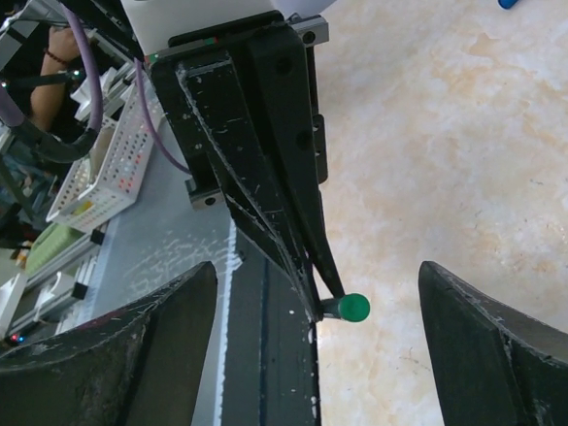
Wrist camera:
Say the depth of the surface at (204,116).
Options: 13.0 inches | 6.7 inches
6.7 inches
the camera and the surface at (310,287) less than 5 inches apart?
Options: Yes | No
No
How far back from the lens is the surface at (265,191)?
Options: 7.3 inches | 2.8 inches | 4.5 inches
7.3 inches
How far back from the lens is the surface at (540,167)?
Options: 25.4 inches | 12.5 inches | 36.3 inches | 17.8 inches
12.5 inches
the surface at (374,163) further from lens than the surface at (28,16)
Options: Yes | No
No
What's the as-the-crow-flies distance from the surface at (28,16) to the surface at (472,189)?
Options: 33.8 inches | 73.7 inches | 160.5 inches | 349.5 inches
33.8 inches
How far is it from the surface at (374,163) over to the surface at (540,167)?
Options: 6.9 inches | 42.2 inches | 12.6 inches | 23.1 inches
6.9 inches
The surface at (472,189) is how far from the camera?
Options: 13.9 inches | 9.8 inches
13.9 inches
